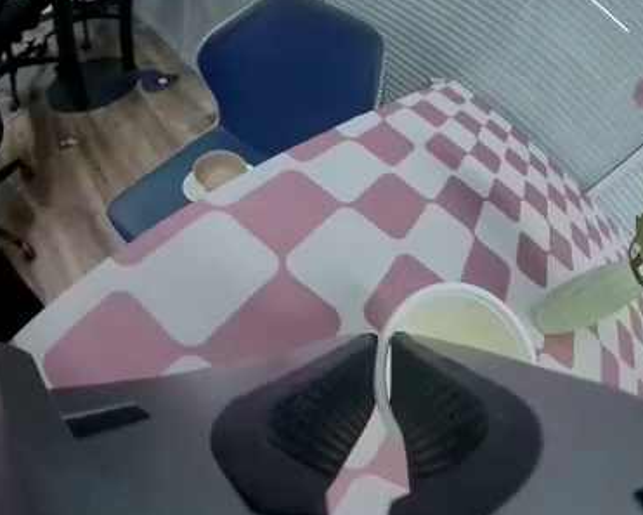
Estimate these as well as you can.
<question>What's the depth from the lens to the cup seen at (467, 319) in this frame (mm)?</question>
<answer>120 mm</answer>
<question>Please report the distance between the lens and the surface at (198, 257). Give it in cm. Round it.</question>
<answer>20 cm</answer>
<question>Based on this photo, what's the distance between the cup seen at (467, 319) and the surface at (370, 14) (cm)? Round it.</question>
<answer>95 cm</answer>
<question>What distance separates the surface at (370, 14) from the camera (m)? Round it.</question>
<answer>0.62 m</answer>
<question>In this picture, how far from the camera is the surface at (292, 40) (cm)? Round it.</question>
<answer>45 cm</answer>
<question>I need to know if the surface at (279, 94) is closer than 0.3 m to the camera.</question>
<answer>no</answer>
